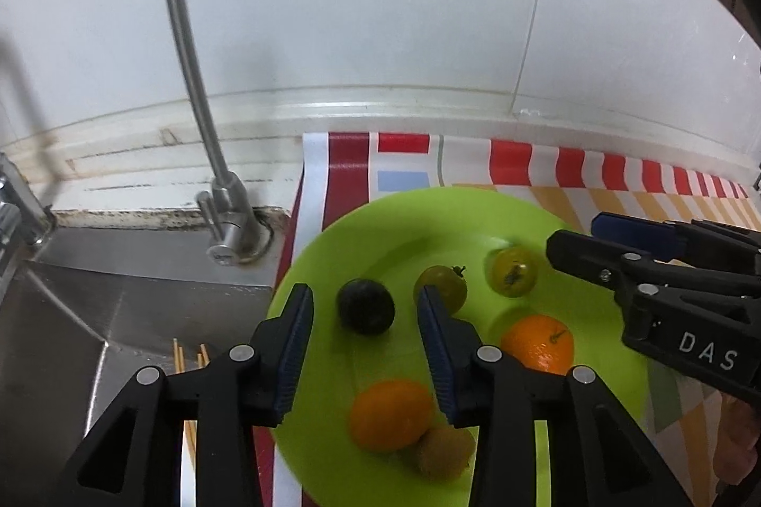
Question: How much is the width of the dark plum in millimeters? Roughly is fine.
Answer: 29

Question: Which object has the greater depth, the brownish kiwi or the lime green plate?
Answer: lime green plate

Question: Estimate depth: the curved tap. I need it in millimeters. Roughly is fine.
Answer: 114

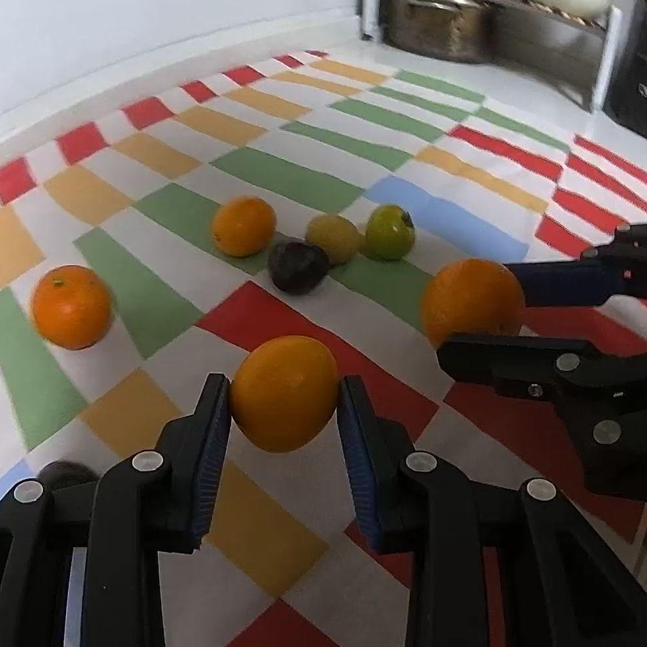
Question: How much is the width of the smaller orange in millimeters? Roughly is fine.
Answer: 31

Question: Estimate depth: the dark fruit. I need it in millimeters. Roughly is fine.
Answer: 114

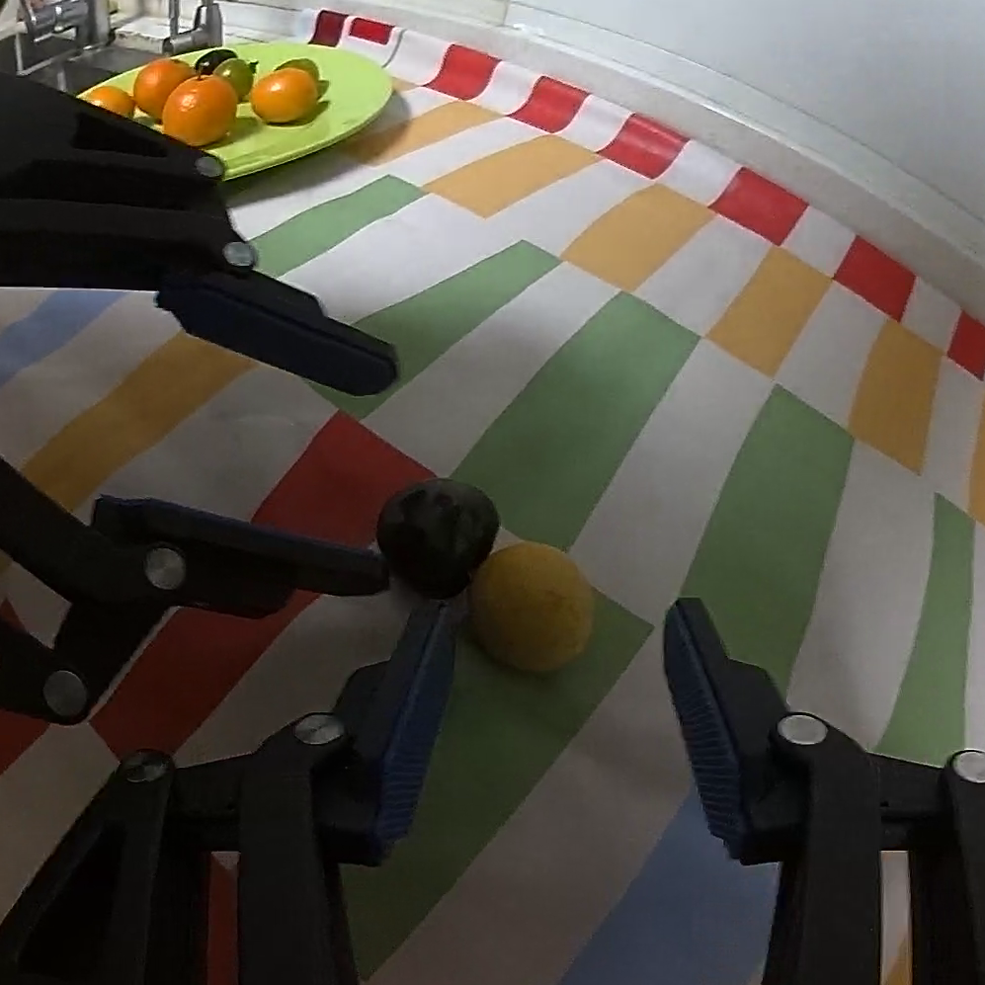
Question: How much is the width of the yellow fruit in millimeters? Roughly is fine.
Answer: 28

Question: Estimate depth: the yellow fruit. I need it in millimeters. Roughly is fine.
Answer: 125

